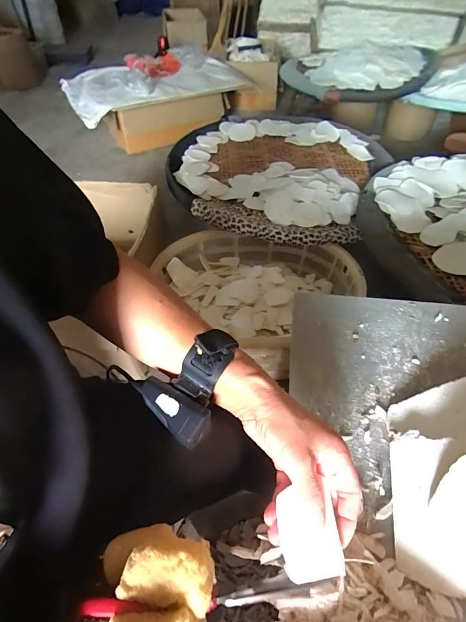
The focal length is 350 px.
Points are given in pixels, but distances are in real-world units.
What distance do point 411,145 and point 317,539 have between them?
8.507ft

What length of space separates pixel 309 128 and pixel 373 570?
70.97 inches

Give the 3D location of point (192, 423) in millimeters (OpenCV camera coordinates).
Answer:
(-33, 94, 287)

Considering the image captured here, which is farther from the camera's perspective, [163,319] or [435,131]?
[435,131]

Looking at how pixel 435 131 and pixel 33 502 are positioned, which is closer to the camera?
pixel 33 502

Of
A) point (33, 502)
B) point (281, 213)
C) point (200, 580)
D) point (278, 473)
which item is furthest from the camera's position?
point (281, 213)

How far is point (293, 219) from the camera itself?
3.785 feet

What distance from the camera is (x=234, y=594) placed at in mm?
247

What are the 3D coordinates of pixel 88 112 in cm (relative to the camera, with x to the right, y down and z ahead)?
(-80.1, -109.7, 204.7)

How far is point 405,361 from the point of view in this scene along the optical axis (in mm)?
438

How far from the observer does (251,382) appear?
0.293m

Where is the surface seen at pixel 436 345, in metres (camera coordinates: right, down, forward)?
(0.276, 0.047, 0.451)

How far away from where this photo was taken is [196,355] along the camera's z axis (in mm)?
298

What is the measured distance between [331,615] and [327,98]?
2593 millimetres

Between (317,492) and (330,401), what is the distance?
5.91 inches

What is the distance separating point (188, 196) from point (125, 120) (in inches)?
52.60

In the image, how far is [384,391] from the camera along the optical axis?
41.1cm

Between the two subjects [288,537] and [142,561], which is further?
[288,537]

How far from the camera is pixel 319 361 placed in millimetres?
446

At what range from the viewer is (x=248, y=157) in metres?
1.560

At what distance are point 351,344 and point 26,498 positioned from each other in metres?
0.382

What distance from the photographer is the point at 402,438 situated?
0.352 meters

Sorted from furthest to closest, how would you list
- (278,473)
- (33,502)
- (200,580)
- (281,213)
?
(281,213) → (278,473) → (33,502) → (200,580)
